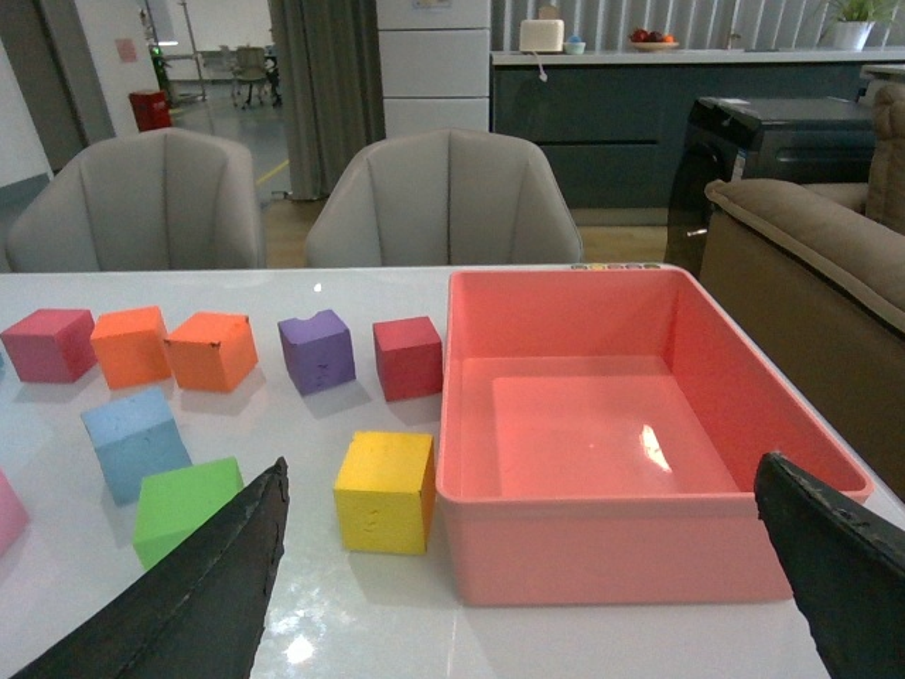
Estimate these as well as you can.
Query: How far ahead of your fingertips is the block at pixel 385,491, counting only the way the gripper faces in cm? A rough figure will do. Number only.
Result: 20
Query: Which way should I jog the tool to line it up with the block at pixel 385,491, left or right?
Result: left
